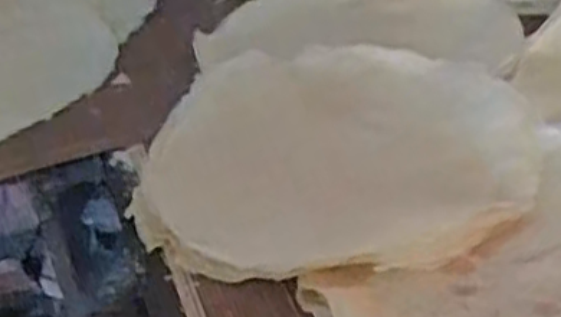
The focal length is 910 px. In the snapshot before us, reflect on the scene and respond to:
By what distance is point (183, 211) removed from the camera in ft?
2.648

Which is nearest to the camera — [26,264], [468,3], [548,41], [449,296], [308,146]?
[449,296]

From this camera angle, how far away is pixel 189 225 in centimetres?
79.2

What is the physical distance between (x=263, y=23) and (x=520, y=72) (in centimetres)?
29.6

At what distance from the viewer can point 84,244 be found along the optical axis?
1.034 metres

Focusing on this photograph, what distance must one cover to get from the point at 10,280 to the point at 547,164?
2.954 feet

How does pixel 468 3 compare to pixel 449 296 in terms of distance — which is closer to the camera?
pixel 449 296

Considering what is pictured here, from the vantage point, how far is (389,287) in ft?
2.269

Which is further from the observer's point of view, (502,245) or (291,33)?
(291,33)

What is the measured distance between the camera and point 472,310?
67.8 centimetres

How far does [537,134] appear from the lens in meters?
0.816

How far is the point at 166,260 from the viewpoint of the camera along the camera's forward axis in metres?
0.773

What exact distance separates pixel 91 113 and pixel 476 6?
472mm

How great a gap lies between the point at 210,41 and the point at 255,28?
0.055 metres

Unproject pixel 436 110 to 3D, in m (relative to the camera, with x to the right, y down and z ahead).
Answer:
(0.152, -0.047, 0.891)

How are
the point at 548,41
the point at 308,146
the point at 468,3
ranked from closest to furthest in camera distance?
the point at 308,146
the point at 548,41
the point at 468,3

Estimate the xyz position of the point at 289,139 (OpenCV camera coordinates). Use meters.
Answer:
(0.009, -0.018, 0.849)

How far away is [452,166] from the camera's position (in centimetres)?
84.8

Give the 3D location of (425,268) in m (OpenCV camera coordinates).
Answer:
(0.112, 0.086, 0.709)

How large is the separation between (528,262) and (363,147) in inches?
8.11

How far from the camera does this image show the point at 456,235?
74.6 cm

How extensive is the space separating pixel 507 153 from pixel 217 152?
26.3 centimetres

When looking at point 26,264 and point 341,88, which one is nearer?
point 341,88
